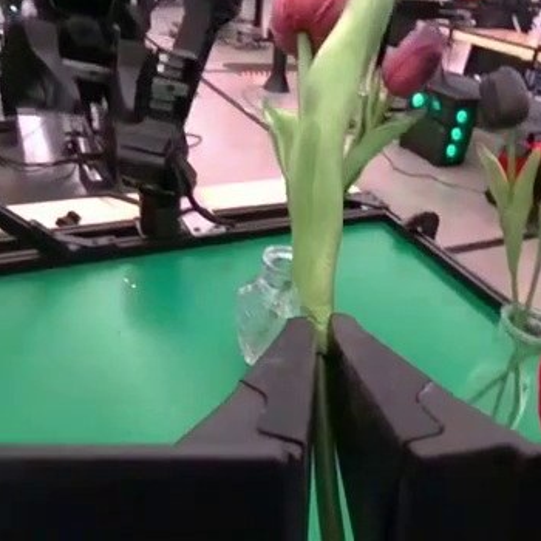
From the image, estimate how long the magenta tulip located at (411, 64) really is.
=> Approximately 5.0 centimetres
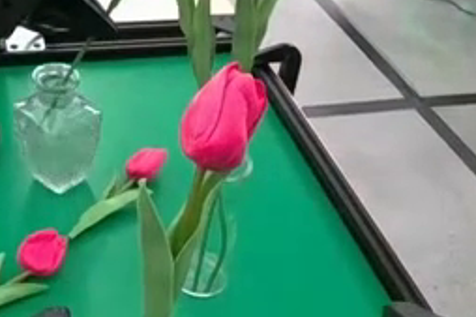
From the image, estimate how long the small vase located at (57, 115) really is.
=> Approximately 12.8 centimetres
